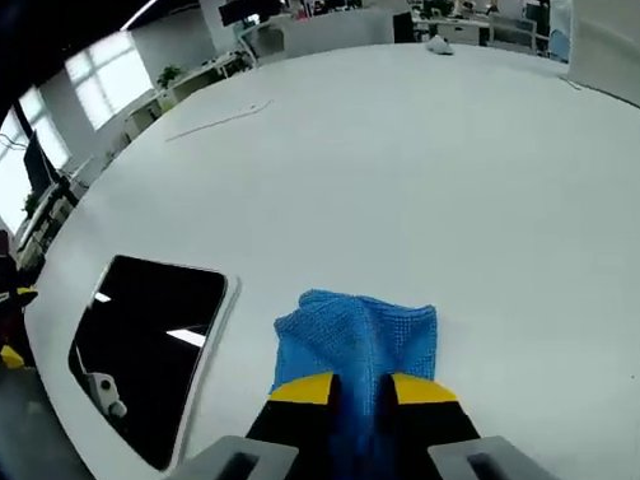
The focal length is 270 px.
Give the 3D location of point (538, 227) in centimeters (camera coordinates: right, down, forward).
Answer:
(16.2, -1.2, 15.1)

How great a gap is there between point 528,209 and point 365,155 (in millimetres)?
160

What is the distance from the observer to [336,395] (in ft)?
0.312

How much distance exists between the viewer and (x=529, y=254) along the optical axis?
14.1cm

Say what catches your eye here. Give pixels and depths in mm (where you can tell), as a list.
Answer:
- blue cleaning cloth [359, 339]: 109 mm
- mirror [145, 348]
- white partition [633, 42]

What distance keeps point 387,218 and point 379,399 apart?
0.133 m

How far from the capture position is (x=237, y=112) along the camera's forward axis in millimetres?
482

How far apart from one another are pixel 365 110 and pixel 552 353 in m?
0.345

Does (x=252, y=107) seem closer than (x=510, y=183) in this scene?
No

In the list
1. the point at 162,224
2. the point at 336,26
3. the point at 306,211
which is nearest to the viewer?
the point at 306,211

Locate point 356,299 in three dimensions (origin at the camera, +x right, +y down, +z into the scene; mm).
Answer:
(17, 28, 123)

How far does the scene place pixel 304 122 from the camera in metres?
0.348

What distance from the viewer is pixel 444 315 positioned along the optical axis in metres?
0.135

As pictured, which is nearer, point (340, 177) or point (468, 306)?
point (468, 306)

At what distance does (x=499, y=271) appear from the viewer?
0.141m

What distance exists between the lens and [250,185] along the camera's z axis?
0.276 metres

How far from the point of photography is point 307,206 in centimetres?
22.6

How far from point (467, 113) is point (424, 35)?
2.708 m
